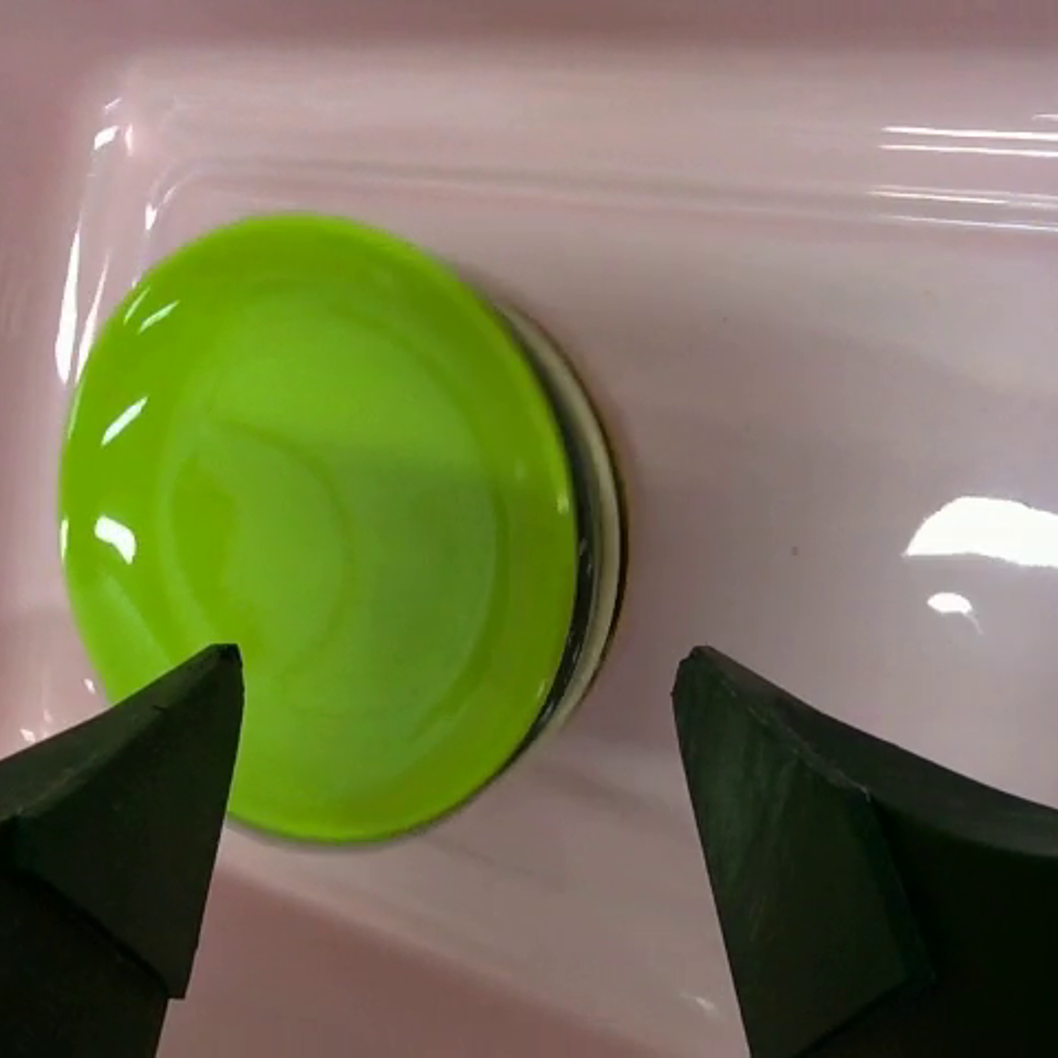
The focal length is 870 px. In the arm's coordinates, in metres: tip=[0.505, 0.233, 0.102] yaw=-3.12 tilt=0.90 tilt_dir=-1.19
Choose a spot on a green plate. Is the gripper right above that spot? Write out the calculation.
Green plate: at (318, 474)
Going straight down, the gripper lands at: (545, 630)
Error right in the image ≈ -0.059 m
Error up in the image ≈ 0.036 m
Image right, in the arm's axes = (cos(yaw), sin(yaw)) = (cos(-3.12), sin(-3.12)) = (-1.000, -0.022)
Image up, in the arm's axes = (-sin(yaw), cos(yaw)) = (0.022, -1.000)
Move = error right × image right + error up × image up = -0.059 × (-1.000, -0.022) + 0.036 × (0.022, -1.000) = (0.060, -0.035) m
Target = tip + move = (0.505, 0.233) + (0.060, -0.035) = (0.565, 0.198) m
Distance to move = √(0.060² + (-0.035)²) = 0.069 m
Lined up (within 0.02 m)? 0.069 ≥ 0.02, so no
